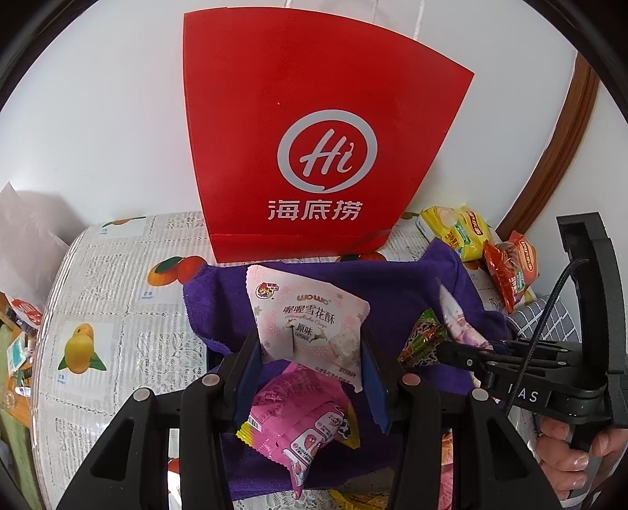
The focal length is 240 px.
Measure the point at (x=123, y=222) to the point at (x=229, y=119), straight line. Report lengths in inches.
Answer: ~11.5 inches
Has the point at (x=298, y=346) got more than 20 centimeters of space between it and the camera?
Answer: Nope
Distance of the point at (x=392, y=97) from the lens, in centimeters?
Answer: ~14.0 centimeters
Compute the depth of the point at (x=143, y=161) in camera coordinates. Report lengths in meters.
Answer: ~0.250 meters
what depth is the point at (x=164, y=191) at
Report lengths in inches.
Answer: ~11.7 inches
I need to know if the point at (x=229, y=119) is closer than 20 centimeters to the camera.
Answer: Yep
